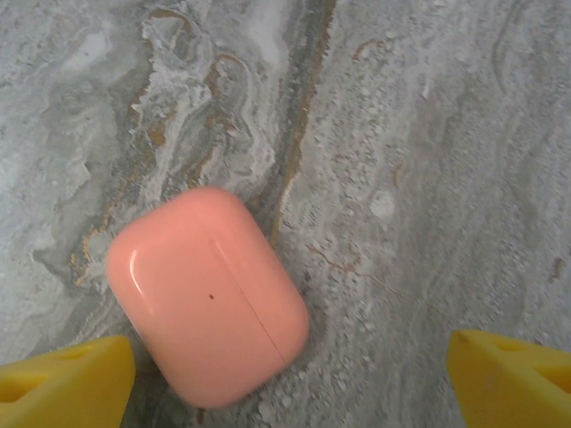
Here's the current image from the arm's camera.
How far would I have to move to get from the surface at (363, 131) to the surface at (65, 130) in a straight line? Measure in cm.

approximately 10.3cm

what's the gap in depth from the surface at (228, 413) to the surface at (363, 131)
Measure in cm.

approximately 2.4cm

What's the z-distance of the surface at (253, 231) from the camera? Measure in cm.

approximately 10.5cm

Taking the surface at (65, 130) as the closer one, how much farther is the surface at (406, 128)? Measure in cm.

approximately 2.7cm

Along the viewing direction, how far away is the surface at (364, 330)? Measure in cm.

approximately 12.6cm

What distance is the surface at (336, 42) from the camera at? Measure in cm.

approximately 13.9cm

